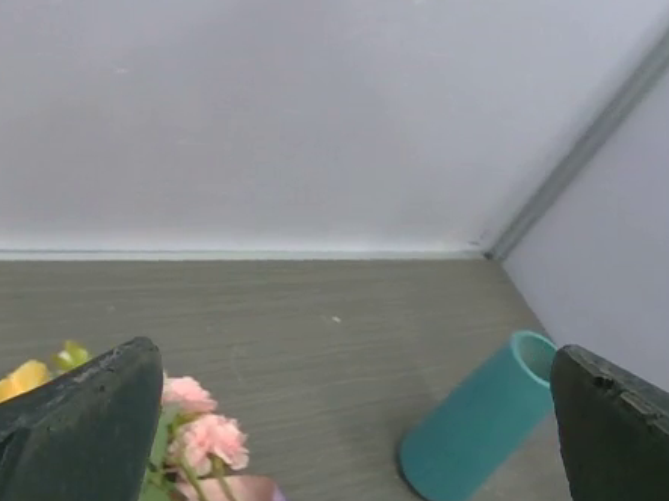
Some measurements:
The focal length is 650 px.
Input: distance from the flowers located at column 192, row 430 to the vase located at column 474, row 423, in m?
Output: About 0.27 metres.
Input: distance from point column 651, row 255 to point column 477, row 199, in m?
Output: About 0.27 metres.
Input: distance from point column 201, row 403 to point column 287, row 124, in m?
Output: About 0.33 metres.
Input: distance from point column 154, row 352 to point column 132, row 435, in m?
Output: About 0.02 metres.
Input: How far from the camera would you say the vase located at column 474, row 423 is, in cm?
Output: About 64 centimetres.
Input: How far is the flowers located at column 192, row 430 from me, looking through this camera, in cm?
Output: About 60 centimetres.
